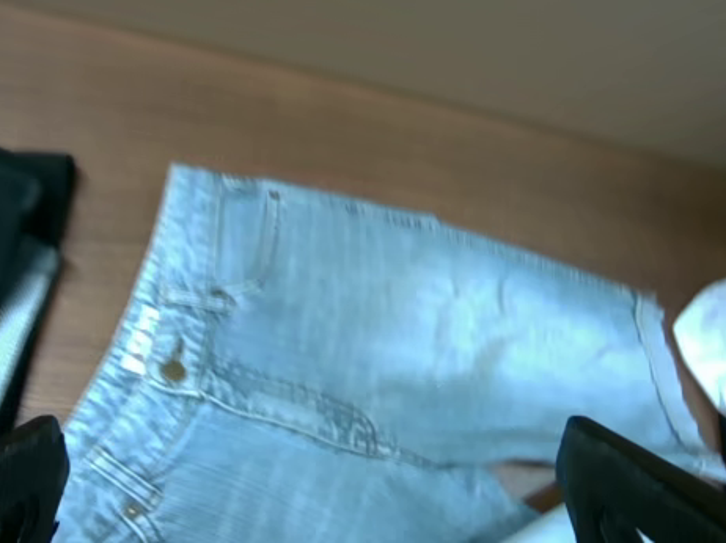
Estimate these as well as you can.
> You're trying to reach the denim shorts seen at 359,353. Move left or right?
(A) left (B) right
B
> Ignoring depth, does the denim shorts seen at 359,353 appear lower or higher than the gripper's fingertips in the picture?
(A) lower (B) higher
B
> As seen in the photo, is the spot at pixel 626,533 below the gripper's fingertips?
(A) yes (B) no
A
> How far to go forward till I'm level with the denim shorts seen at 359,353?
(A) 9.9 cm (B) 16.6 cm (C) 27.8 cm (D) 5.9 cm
C
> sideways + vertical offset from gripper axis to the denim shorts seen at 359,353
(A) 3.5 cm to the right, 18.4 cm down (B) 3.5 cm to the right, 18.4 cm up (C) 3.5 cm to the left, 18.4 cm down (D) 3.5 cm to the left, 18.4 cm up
A
